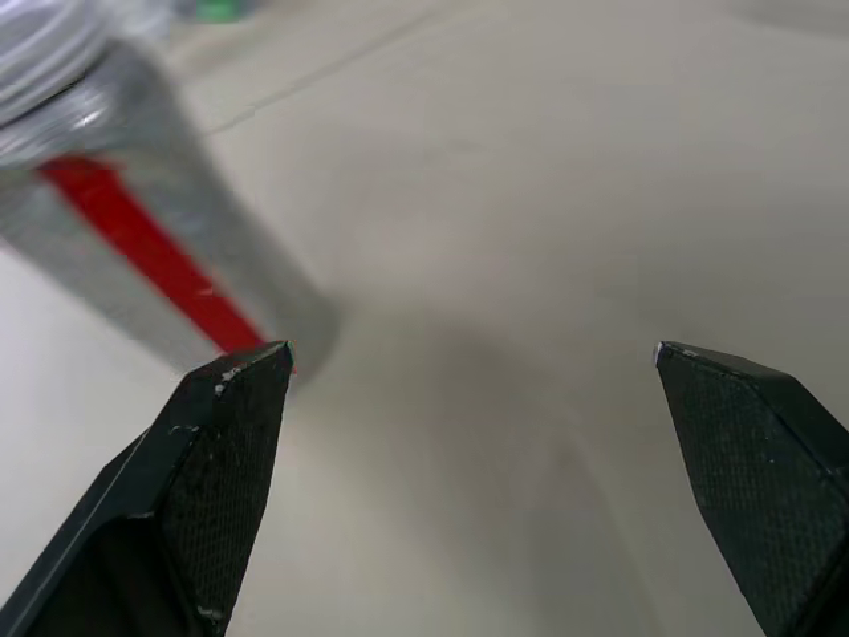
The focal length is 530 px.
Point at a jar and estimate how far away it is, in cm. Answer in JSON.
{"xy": [134, 226], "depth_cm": 10.3}
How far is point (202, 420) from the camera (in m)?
0.064
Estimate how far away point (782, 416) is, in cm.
6.6
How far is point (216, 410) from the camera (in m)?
0.067
